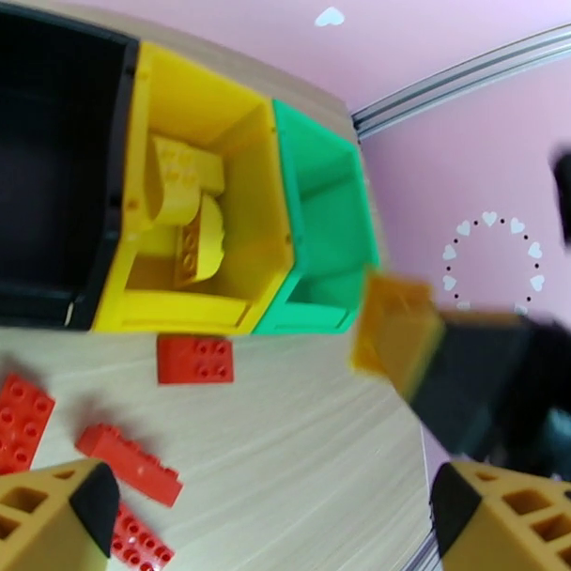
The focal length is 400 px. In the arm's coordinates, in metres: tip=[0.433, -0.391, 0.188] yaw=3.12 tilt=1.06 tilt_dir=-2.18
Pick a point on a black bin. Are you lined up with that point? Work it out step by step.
Black bin: at (8, 194)
Where the gripper would land if it went straight down: (77, 440)
Gap right in the image: about -0.071 m
Gap up in the image: about 0.140 m
Image right, in the arm's axes = (cos(yaw), sin(yaw)) = (cos(3.12), sin(3.12)) = (-1.000, 0.022)
Image up, in the arm's axes = (-sin(yaw), cos(yaw)) = (-0.022, -1.000)
Move = gap right * image right + gap up * image up = -0.071 * (-1.000, 0.022) + 0.140 * (-0.022, -1.000) = (0.068, -0.142) m
Goal = tip + move = (0.433, -0.391) + (0.068, -0.142) = (0.501, -0.533) m
Distance to move = sqrt(0.068^2 + (-0.142)^2) = 0.157 m
Lined up (within 0.02 m)? 0.157 >= 0.02, so no
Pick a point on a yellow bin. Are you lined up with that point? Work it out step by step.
Yellow bin: at (186, 103)
Where the gripper would land if it went straight down: (77, 440)
Gap right in the image: about 0.026 m
Gap up in the image: about 0.237 m
Image right, in the arm's axes = (cos(yaw), sin(yaw)) = (cos(3.12), sin(3.12)) = (-1.000, 0.022)
Image up, in the arm's axes = (-sin(yaw), cos(yaw)) = (-0.022, -1.000)
Move = gap right * image right + gap up * image up = 0.026 * (-1.000, 0.022) + 0.237 * (-0.022, -1.000) = (-0.031, -0.236) m
Goal = tip + move = (0.433, -0.391) + (-0.031, -0.236) = (0.402, -0.627) m
Distance to move = sqrt((-0.031)^2 + (-0.236)^2) = 0.238 m
Lined up (within 0.02 m)? 0.238 >= 0.02, so no
